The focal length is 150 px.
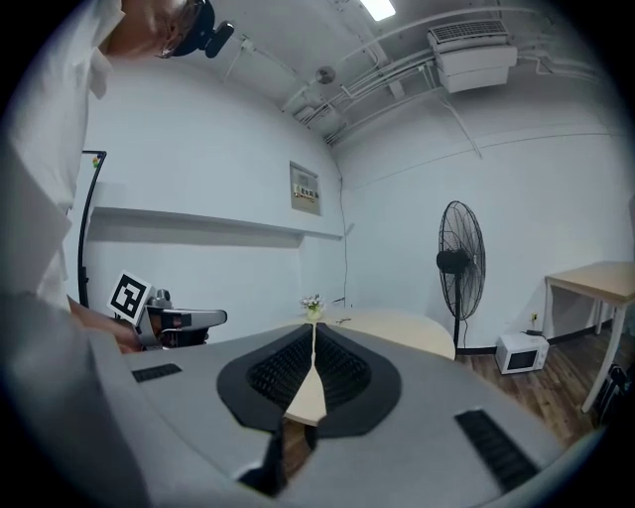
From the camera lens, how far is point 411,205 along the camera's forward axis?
1555 millimetres

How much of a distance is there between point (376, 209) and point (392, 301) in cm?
117.5

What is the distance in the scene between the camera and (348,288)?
1997 millimetres

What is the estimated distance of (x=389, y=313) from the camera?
96.3 cm

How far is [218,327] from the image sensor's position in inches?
35.92

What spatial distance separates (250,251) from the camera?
120.5 centimetres

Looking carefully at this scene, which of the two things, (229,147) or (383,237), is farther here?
(383,237)

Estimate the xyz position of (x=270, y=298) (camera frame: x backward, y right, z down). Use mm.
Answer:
(-1279, -434, 422)

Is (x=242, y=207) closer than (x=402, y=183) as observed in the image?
Yes

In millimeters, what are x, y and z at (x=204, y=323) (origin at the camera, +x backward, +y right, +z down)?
(-203, -192, 123)

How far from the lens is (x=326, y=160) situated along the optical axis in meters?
2.062

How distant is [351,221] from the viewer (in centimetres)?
209.7

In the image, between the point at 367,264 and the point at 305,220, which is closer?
the point at 305,220

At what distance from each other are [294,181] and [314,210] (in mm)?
407

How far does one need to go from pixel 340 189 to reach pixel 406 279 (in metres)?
1.574

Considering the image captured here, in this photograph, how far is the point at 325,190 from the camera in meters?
1.902

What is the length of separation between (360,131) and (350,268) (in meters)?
2.107

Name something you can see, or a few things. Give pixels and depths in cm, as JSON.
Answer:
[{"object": "table", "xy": [397, 332], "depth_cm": 65.7}]
